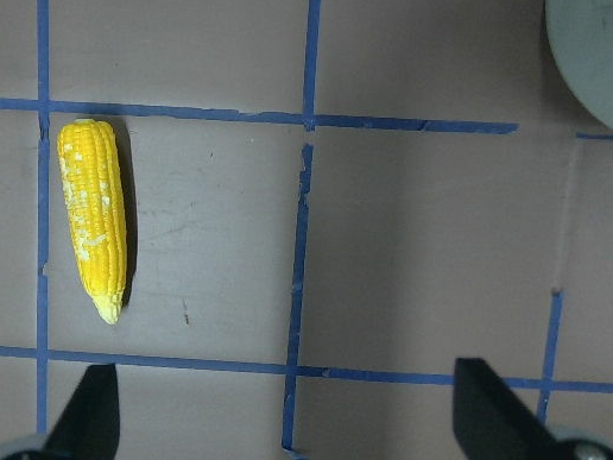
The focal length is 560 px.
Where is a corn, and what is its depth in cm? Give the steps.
Position in the image: (88, 162)
Opposite edges: (82, 119), (111, 323)
Apparent span = √((111 - 82)² + (323 - 119)²) = 206 px
Actual span ≈ 18.2 cm
Distance = focal length · actual span / apparent span = 560 · 18.2 / 206 = 49.5 cm
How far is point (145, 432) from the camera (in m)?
0.54
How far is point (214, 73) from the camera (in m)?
0.48
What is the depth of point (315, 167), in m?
0.49
